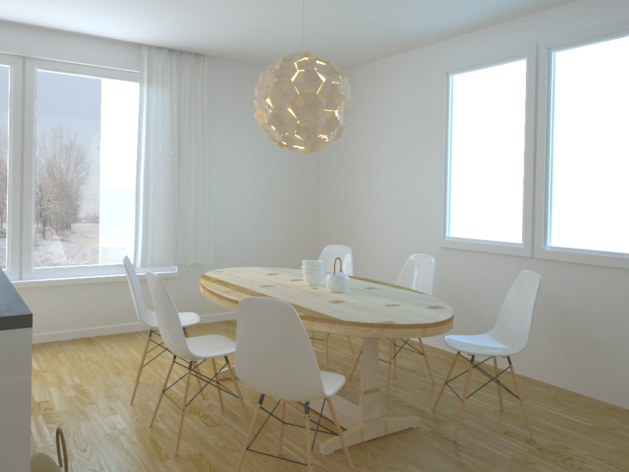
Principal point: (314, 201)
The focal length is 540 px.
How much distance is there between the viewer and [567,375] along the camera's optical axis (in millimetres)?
3791

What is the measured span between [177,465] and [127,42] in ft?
12.6

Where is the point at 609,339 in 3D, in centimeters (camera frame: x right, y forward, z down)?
(193, 356, 90)

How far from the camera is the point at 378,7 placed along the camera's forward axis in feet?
13.0

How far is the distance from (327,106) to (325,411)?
5.92 ft

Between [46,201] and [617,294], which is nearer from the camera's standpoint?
[617,294]

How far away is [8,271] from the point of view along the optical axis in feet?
15.2

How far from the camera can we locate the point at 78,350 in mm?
4518

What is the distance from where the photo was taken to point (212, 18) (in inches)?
169

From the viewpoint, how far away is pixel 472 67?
4.48 metres

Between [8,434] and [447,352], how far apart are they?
3.75m

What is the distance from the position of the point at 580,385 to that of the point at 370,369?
5.66ft

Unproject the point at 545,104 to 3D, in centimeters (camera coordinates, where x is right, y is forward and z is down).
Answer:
(166, 391, -70)

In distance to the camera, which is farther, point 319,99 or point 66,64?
point 66,64

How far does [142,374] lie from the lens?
393cm

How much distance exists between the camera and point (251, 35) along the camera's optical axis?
4.72 metres

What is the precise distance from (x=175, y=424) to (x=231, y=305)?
29.6 inches

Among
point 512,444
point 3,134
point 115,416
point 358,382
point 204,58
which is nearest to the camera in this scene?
point 512,444

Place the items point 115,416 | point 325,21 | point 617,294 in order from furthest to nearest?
point 325,21 > point 617,294 > point 115,416

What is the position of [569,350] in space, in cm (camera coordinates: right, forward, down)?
(177, 378, 103)

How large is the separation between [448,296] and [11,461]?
3.73 meters

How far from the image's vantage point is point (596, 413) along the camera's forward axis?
337 centimetres

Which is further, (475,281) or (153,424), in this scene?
(475,281)
